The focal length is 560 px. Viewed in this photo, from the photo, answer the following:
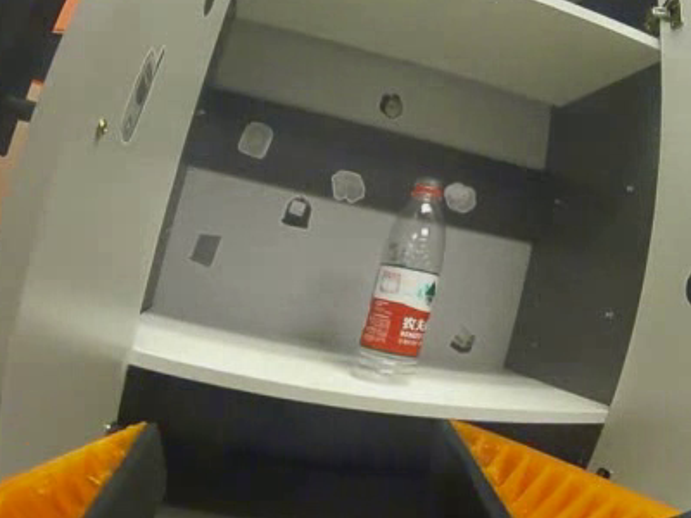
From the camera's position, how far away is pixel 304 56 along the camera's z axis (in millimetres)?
672

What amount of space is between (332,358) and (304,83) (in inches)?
15.39

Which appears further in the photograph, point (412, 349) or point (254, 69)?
point (254, 69)

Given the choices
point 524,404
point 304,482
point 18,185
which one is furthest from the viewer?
point 304,482

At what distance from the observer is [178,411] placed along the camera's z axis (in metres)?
0.683

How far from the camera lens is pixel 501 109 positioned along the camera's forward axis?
2.391 ft

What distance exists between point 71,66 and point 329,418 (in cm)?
65.2

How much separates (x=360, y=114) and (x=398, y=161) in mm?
86

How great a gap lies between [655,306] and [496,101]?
40.6 cm

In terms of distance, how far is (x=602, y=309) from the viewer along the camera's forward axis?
566 millimetres

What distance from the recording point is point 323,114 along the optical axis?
686mm

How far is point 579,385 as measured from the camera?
1.885 ft

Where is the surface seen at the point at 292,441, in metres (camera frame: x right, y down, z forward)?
(-0.066, 0.285, 0.716)

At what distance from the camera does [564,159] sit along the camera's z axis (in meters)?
0.699

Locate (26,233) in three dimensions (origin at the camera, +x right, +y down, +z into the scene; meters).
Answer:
(-0.099, -0.005, 0.152)

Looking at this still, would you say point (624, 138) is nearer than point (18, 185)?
No

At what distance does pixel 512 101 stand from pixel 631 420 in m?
0.510

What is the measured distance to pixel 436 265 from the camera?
51.7 centimetres

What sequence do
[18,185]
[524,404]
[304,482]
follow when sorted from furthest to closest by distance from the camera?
1. [304,482]
2. [524,404]
3. [18,185]

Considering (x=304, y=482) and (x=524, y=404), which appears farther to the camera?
(x=304, y=482)

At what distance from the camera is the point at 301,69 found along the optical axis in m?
0.674

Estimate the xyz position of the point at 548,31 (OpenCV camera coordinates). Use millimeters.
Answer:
(231, -273, 531)

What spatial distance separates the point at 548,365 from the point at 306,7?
1.902ft
